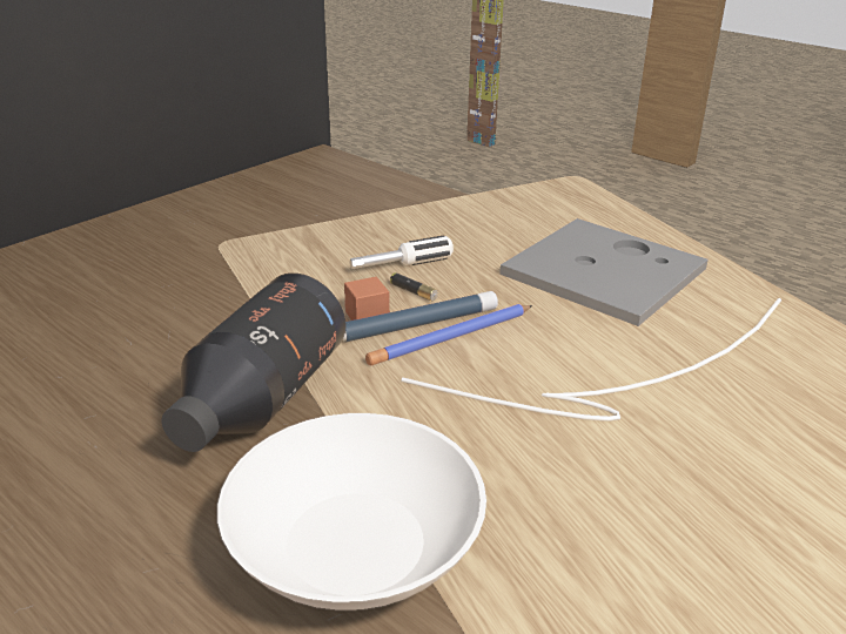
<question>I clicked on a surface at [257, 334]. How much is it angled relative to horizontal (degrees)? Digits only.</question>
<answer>21</answer>
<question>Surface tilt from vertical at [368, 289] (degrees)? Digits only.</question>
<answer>89</answer>
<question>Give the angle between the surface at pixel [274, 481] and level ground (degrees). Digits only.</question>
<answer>50</answer>
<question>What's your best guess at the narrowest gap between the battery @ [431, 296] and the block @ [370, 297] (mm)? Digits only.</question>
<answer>31</answer>
